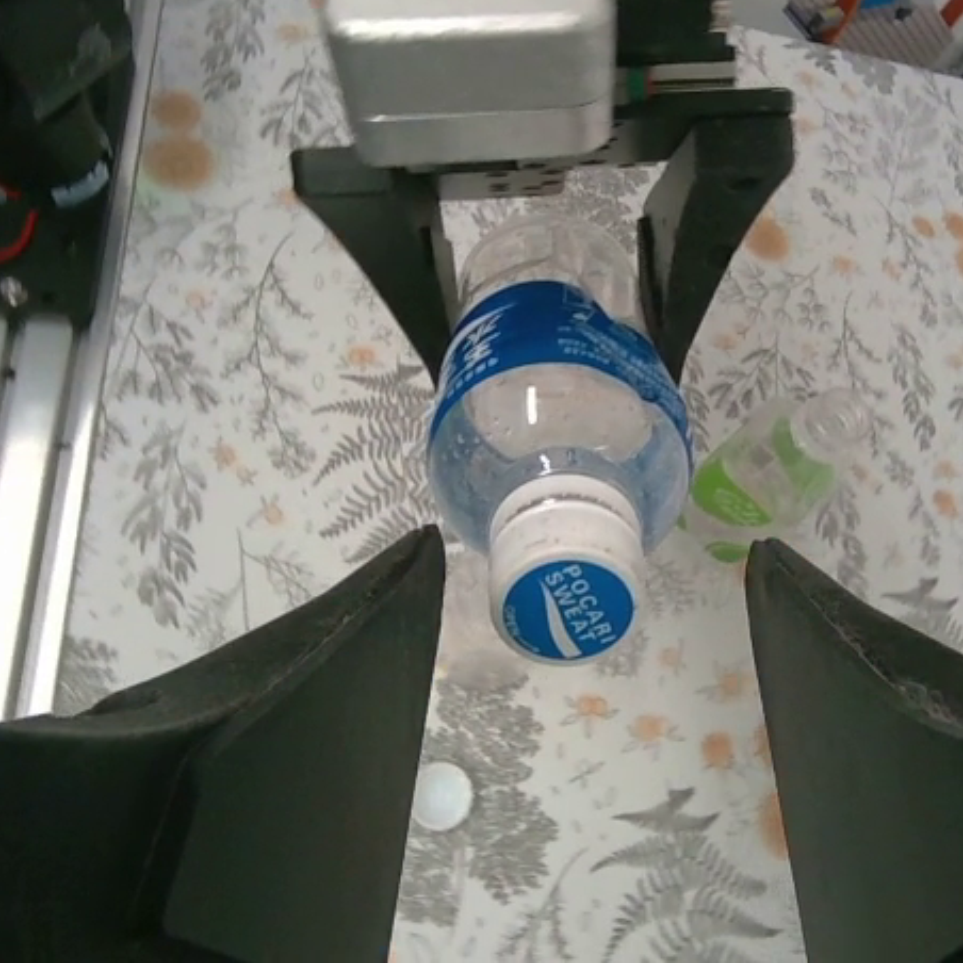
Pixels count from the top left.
If an object at the centre and the green bottle at (774, 471) were listed from left to right, would the green bottle at (774, 471) be listed before or after the centre object?
after
If the green bottle at (774, 471) and the white cap at (565, 557) swapped places, would the green bottle at (774, 471) end up farther from the camera than it is now?
no
First claim: the green bottle at (774, 471) is not nearer the camera than the white cap at (565, 557). Second claim: the white cap at (565, 557) is not nearer the camera than the green bottle at (774, 471). Which is accurate, the second claim or the first claim?
the first claim
If this picture were rotated 180 degrees, would the green bottle at (774, 471) end up to the left or right of the white cap at (565, 557)?
left
